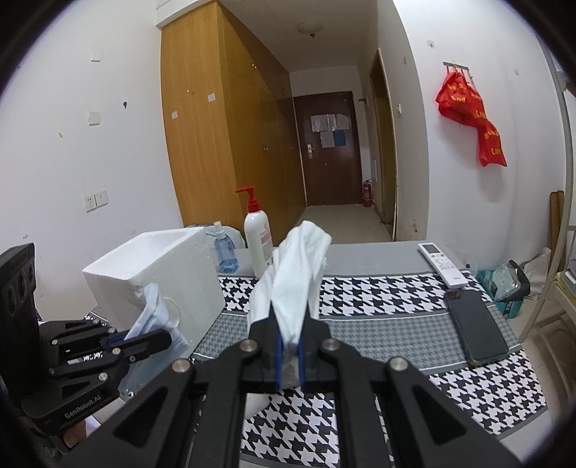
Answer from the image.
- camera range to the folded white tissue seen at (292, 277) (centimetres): 11.4
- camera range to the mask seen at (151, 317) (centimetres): 14.3
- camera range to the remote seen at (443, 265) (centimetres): 37.8
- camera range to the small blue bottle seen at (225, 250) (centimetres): 52.0
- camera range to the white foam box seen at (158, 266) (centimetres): 24.8
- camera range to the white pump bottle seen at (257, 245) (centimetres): 45.1
